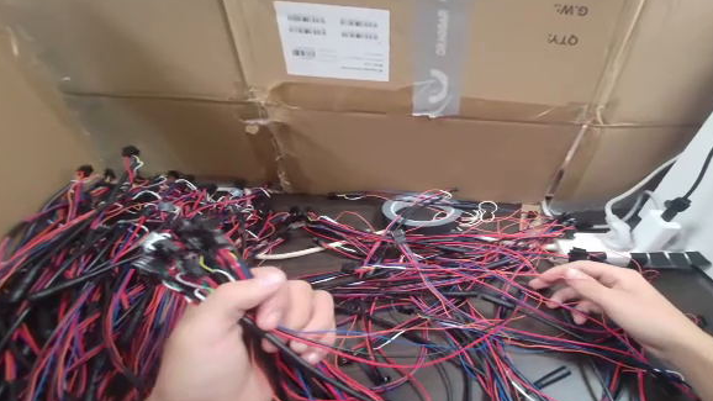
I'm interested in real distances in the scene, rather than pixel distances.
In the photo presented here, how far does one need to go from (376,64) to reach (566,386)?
42.4cm

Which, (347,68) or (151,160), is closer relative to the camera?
(347,68)

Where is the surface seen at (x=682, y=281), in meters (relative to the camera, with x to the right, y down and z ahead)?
(0.375, 0.125, 0.372)

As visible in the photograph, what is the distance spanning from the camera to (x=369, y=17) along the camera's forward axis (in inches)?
14.11

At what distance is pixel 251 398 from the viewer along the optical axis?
0.228 m

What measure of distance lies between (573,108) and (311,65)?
0.904 ft

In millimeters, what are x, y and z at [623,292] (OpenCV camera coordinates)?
(218, 100, 274)

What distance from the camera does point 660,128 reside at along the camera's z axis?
39.2cm

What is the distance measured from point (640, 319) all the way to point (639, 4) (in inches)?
14.21

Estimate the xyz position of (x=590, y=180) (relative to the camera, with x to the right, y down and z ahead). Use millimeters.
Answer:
(306, -36, 454)

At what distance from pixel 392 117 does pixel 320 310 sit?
0.933ft

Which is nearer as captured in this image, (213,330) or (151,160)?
(213,330)

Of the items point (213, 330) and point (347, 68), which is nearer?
point (213, 330)

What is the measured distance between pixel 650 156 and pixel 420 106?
30.7 centimetres

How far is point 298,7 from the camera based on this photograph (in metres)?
0.368

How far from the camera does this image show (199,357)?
8.03 inches

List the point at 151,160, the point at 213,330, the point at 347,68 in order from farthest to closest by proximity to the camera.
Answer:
the point at 151,160
the point at 347,68
the point at 213,330

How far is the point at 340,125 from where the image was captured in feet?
1.479

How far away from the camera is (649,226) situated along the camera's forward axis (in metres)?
0.375

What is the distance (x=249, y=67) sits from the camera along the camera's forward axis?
1.392ft

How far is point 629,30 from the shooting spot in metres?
0.317

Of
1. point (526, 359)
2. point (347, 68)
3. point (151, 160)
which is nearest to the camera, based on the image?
point (526, 359)

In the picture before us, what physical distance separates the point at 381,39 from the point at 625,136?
1.000ft
